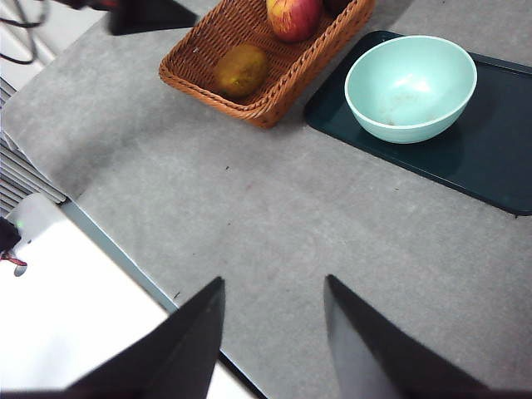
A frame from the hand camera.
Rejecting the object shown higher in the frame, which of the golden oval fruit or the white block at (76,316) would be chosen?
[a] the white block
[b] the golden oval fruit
a
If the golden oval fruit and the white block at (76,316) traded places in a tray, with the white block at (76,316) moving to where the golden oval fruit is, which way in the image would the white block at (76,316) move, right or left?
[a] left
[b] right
b
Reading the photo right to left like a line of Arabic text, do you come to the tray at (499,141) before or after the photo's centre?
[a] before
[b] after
a
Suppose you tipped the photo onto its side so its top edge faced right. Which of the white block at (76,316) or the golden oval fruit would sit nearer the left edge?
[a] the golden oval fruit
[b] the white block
b
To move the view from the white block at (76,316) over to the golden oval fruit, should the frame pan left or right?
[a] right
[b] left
a
